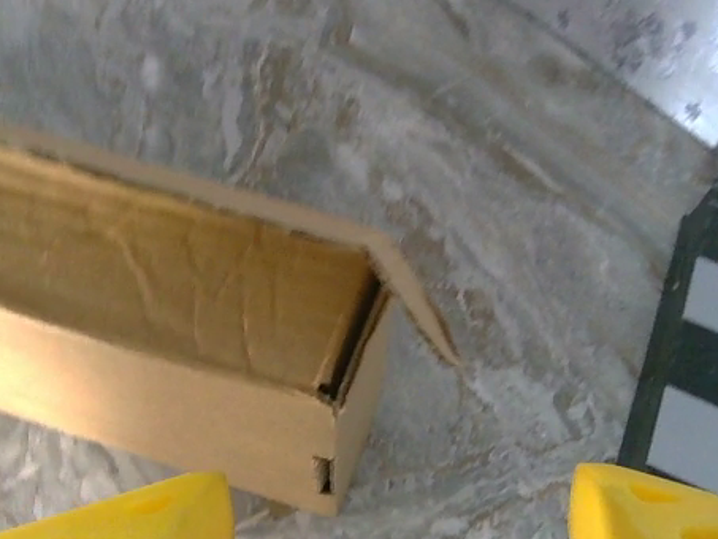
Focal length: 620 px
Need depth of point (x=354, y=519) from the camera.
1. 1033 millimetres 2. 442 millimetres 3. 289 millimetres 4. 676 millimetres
3. 289 millimetres
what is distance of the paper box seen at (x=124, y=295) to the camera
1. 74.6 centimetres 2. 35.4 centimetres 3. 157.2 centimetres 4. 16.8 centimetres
4. 16.8 centimetres
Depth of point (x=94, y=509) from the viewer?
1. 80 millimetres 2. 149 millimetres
1. 80 millimetres
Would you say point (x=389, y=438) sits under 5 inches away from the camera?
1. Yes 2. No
2. No
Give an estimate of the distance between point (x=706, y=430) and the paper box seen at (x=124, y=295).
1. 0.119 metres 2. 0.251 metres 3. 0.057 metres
2. 0.251 metres
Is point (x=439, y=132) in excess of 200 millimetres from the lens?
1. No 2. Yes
2. Yes
